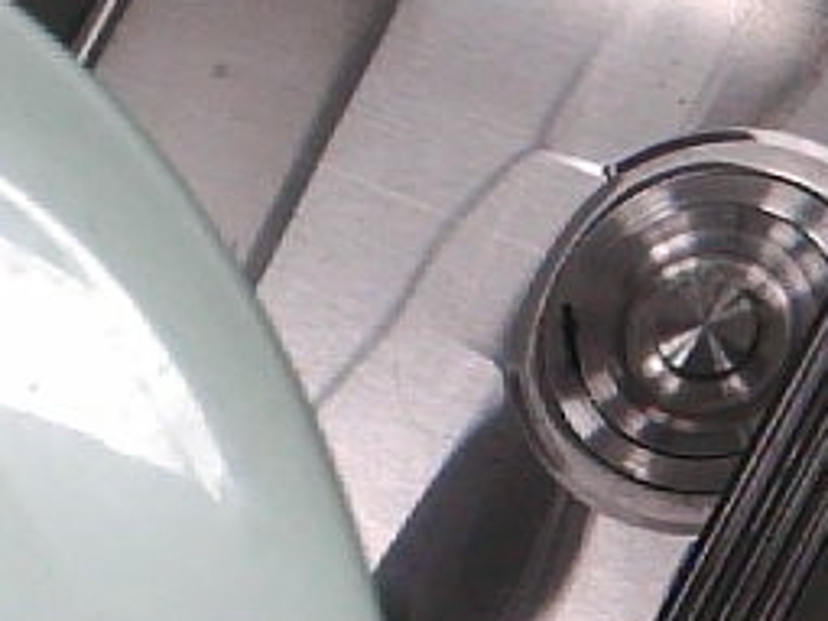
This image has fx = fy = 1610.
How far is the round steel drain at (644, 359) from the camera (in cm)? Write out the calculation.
Real size ≈ 13.4 cm
Endpoints: (576, 493), (760, 135)
Size in the image = √((760 - 576)² + (493 - 135)²) = 403 px
Depth = focal length · real size / size in the image = 1610 · 13.4 / 403 = 53.5 cm
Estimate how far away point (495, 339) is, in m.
0.56
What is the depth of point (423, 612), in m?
0.54
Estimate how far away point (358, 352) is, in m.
0.57
